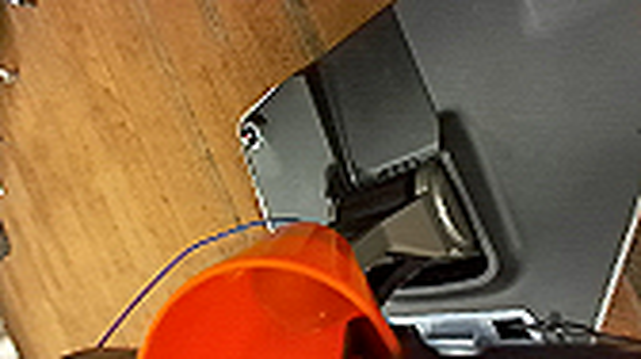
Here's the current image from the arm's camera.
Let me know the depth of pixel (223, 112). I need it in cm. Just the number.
115.8
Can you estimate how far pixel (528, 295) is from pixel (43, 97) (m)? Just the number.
2.581
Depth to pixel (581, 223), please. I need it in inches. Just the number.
15.3
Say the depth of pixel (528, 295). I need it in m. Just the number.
0.428
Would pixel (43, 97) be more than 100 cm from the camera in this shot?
Yes.
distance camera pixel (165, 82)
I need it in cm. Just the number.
129.5
